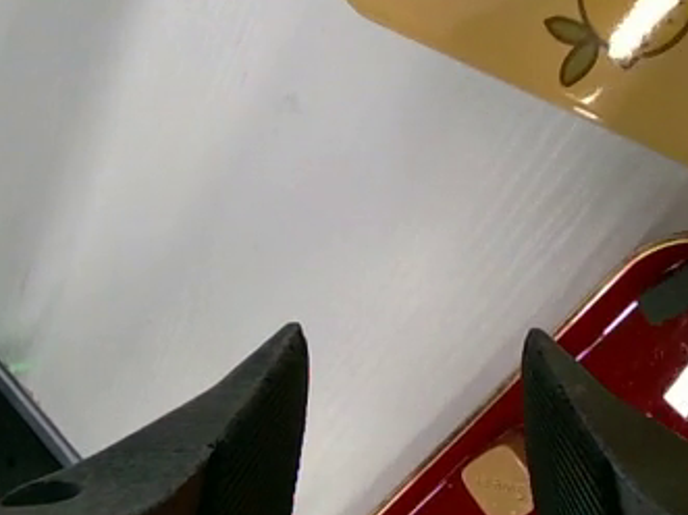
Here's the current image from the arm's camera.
Q1. How much distance separates the camera from point (x=612, y=171)?
A1. Approximately 23.7 cm.

Q2. How much distance separates the camera from point (x=304, y=476)?
A2. Approximately 32.9 cm.

Q3. How much distance separates the camera from point (x=84, y=169)?
A3. Approximately 37.3 cm.

Q4. How much distance separates the camera from point (x=410, y=343)?
A4. Approximately 28.9 cm.

Q5. How much distance separates the camera from point (x=169, y=154)?
A5. Approximately 34.2 cm.

Q6. How much distance separates the camera from point (x=9, y=94)?
A6. Approximately 39.4 cm.

